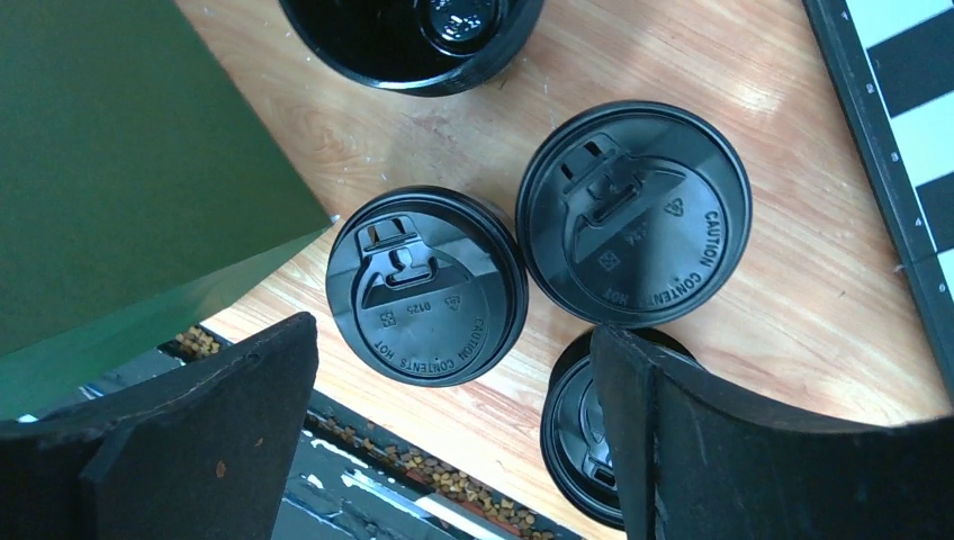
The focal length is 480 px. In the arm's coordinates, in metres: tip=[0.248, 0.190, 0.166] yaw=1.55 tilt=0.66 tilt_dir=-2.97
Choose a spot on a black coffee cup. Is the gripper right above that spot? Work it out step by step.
Black coffee cup: at (425, 281)
Spot straight below the gripper: (475, 287)
Gap right in the picture ~ -0.021 m
Gap up in the picture ~ 0.001 m
Picture right, in the arm's axes = (cos(yaw), sin(yaw)) = (cos(1.55), sin(1.55)) = (0.021, 1.000)
Picture up, in the arm's axes = (-sin(yaw), cos(yaw)) = (-1.000, 0.021)
Move = gap right * picture right + gap up * picture up = -0.021 * (0.021, 1.000) + 0.001 * (-1.000, 0.021) = (-0.001, -0.021) m
Goal = tip + move = (0.248, 0.190) + (-0.001, -0.021) = (0.247, 0.169) m
Length of the move = sqrt((-0.001)**2 + (-0.021)**2) = 0.021 m
Lined up (within 0.02 m)? 0.021 >= 0.02, so no
